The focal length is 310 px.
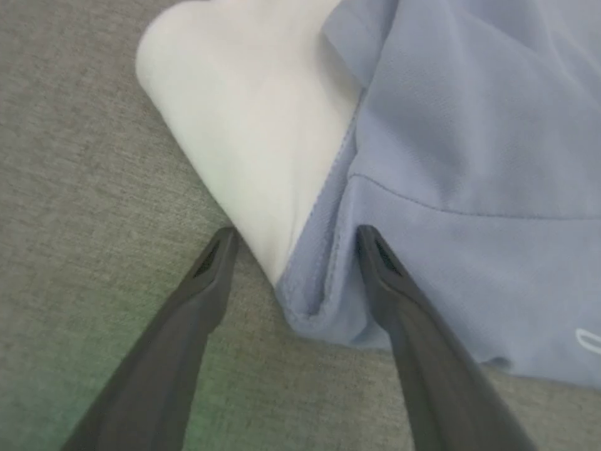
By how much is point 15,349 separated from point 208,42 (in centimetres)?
11.3

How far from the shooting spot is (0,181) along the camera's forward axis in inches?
3.37

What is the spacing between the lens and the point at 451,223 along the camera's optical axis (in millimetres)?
109

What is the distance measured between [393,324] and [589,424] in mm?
106

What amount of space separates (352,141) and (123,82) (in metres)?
0.08

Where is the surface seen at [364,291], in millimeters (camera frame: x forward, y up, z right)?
(102, -22, 21)

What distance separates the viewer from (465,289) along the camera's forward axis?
10.6 centimetres

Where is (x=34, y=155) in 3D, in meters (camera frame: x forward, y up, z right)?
(0.090, 0.022, -0.084)

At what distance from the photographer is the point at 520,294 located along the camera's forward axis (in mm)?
110

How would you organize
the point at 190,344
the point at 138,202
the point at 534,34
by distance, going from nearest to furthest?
the point at 190,344 < the point at 138,202 < the point at 534,34

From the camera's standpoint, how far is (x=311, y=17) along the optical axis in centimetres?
11.7

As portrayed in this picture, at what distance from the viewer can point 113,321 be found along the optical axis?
86 millimetres

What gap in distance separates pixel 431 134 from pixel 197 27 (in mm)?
90

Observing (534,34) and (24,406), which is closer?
(24,406)

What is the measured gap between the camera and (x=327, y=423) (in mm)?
94

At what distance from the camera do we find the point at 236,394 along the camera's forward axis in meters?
0.09

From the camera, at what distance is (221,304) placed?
8.7cm

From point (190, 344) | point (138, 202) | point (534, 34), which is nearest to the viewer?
point (190, 344)

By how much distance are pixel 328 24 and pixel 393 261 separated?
8.9 centimetres

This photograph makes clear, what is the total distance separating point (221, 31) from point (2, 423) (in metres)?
0.14

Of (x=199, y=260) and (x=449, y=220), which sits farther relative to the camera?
(x=449, y=220)

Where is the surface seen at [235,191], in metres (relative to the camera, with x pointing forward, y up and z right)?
(0.100, 0.012, -0.022)

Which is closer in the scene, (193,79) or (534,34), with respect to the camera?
(193,79)
